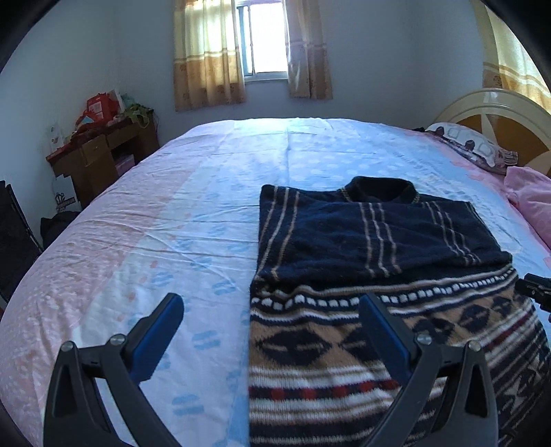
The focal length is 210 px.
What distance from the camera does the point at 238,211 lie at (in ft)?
1.112

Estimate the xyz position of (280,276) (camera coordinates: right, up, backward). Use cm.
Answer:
(1.1, -4.2, -21.0)

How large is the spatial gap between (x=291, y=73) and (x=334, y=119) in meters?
0.855

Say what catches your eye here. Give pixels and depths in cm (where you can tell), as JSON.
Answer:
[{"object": "patterned pillow", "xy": [472, 146]}, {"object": "navy knit sweater", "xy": [372, 240], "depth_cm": 24.1}, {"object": "dark chair", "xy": [13, 237]}, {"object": "bed sheet", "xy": [172, 220], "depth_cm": 33.3}, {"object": "wooden desk", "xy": [100, 154], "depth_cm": 111.1}]

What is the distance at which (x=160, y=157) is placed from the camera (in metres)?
0.646

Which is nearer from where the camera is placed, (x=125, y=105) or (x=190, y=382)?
(x=190, y=382)

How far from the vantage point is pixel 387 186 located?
34.7 centimetres

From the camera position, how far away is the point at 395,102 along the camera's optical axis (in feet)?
4.823

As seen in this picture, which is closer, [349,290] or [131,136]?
[349,290]

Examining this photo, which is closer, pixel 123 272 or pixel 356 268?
pixel 356 268

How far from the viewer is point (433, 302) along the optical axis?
167mm

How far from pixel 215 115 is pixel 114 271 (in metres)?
1.923

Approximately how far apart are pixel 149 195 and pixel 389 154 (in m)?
0.684

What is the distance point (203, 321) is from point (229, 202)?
0.738 feet

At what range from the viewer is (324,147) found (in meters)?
0.599

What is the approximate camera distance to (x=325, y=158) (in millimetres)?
519

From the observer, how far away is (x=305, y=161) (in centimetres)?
49.9

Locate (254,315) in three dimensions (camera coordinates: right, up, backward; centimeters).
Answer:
(-1.4, -7.4, -18.5)
